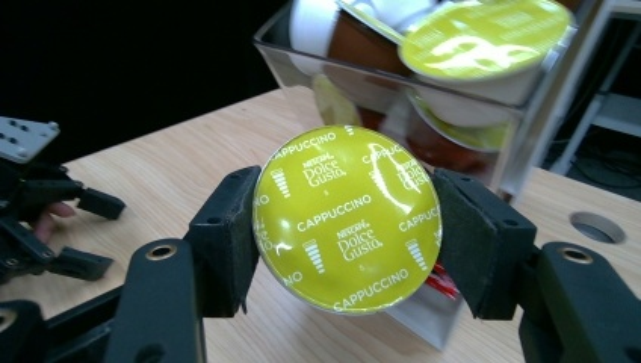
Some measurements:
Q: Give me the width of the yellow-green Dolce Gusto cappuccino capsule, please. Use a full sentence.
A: The span of the yellow-green Dolce Gusto cappuccino capsule from edge to edge is 46 millimeters.
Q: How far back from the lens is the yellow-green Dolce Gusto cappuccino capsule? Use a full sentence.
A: The distance between the lens and the yellow-green Dolce Gusto cappuccino capsule is 78 millimeters.
